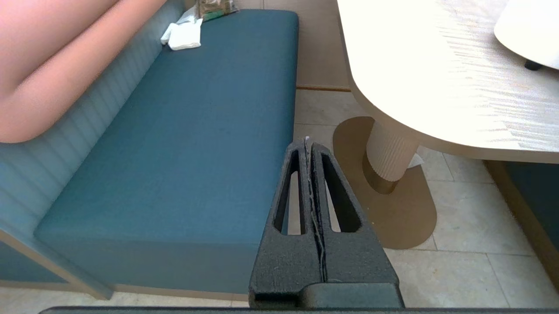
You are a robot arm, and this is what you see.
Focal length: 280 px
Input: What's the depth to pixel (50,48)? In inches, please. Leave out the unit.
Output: 21
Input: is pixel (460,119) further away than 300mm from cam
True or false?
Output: True.
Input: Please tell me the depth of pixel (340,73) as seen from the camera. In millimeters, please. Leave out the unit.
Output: 1614
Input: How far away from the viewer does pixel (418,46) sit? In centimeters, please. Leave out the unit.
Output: 50
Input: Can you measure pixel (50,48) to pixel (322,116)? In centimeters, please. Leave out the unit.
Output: 122
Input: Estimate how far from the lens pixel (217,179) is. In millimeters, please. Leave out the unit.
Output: 641
